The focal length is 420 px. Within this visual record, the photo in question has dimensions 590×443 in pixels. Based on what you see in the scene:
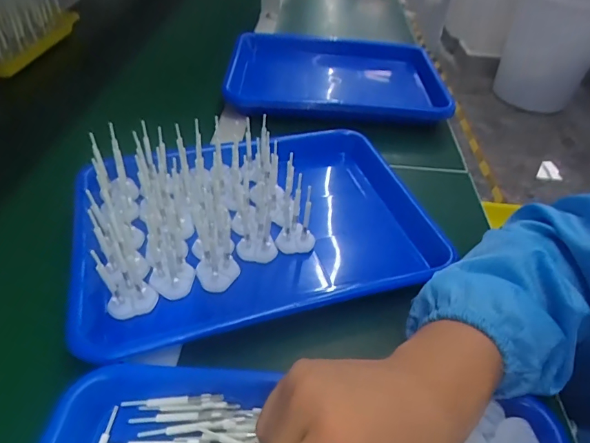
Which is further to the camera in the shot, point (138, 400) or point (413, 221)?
point (413, 221)

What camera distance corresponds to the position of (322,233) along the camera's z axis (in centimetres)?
44.6

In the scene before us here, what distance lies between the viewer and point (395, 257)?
0.437 metres

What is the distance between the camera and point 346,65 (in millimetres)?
774

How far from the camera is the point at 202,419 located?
0.293 meters

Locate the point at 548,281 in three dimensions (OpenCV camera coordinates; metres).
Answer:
(0.183, 0.043, 0.297)

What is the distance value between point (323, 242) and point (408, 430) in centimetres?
25.2

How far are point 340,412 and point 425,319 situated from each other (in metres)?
0.133

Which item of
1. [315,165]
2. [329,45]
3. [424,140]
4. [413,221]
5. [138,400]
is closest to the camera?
[138,400]

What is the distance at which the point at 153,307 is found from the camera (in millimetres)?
359

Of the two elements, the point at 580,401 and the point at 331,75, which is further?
the point at 331,75

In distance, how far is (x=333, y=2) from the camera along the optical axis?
142.5cm

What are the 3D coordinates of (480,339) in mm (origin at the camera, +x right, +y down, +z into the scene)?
(115, 73, 259)

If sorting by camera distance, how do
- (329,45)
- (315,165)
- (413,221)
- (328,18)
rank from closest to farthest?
(413,221) < (315,165) < (329,45) < (328,18)

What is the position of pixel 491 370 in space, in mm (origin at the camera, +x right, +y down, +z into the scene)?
(114, 87, 241)

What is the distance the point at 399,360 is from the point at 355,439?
77mm

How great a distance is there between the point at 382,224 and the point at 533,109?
2537mm

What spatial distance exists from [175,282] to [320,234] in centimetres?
15.4

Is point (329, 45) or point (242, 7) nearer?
point (329, 45)

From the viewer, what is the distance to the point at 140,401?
30.0 cm

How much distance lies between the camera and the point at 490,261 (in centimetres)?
30.8

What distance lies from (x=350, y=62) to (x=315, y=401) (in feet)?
2.257

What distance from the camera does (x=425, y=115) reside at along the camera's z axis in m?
0.604
